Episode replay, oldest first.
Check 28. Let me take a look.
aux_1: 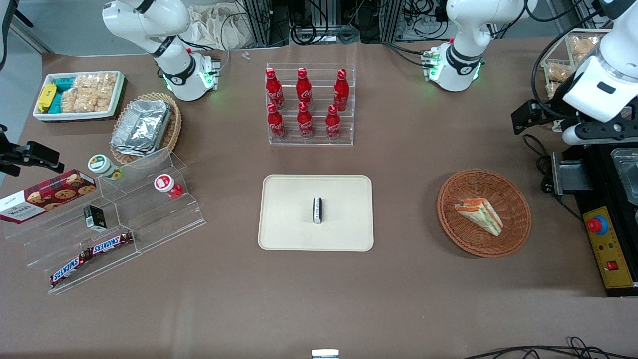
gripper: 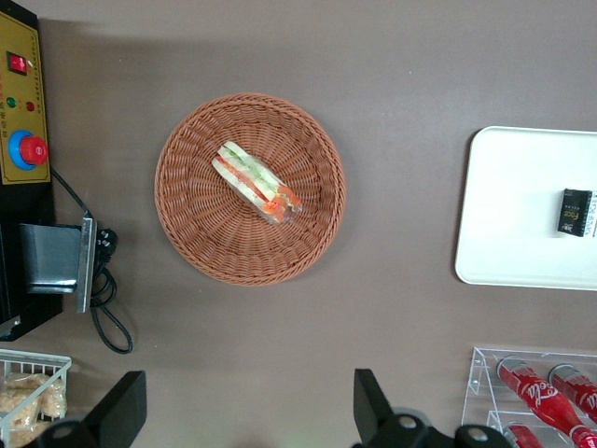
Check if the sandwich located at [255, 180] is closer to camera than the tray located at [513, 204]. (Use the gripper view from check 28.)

Yes.

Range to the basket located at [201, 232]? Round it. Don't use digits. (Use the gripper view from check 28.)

Sixty-one centimetres.

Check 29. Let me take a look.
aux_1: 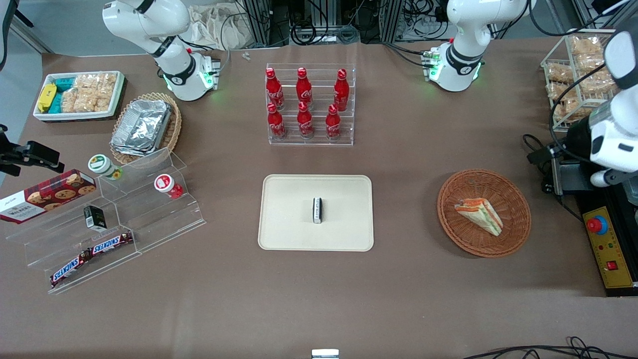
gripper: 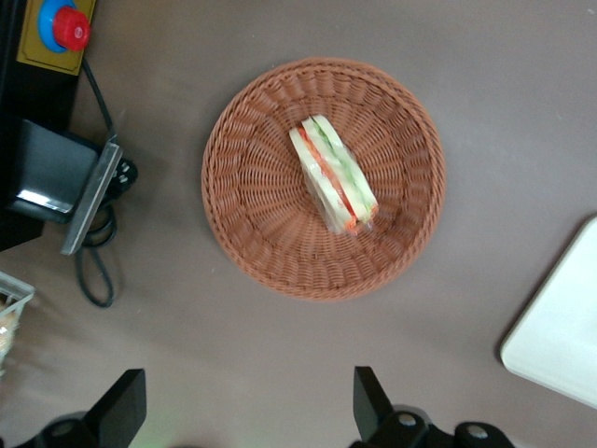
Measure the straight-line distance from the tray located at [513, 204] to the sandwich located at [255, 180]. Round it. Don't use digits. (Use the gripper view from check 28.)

Forty-four centimetres.

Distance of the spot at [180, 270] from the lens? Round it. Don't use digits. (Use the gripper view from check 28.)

Sixty-three centimetres.

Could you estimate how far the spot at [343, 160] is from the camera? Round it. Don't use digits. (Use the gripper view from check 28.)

Sixty centimetres.

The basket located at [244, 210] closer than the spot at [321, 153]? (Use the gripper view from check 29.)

No.

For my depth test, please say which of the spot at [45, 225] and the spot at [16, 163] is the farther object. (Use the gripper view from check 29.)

The spot at [45, 225].

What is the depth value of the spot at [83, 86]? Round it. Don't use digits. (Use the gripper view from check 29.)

Forty-seven centimetres.

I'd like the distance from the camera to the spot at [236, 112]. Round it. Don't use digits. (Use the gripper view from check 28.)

Fifty-five centimetres.

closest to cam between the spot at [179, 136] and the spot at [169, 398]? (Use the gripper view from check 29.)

The spot at [179, 136].

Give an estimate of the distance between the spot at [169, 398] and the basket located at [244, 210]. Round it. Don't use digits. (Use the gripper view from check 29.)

Thirty-four centimetres.

